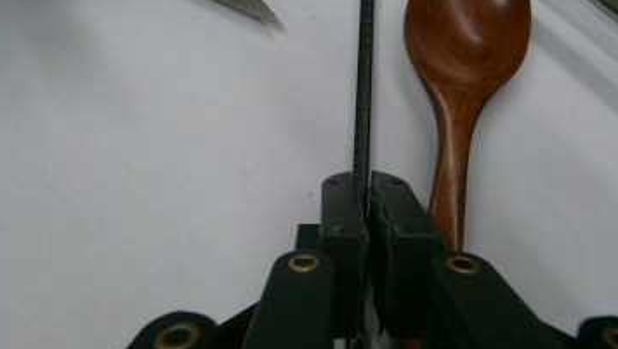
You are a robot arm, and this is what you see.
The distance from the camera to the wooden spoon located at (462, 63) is 11.6 cm.
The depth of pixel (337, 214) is 8.0 cm.
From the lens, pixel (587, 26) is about 13.3 cm away.
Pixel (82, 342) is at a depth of 10.6 cm.
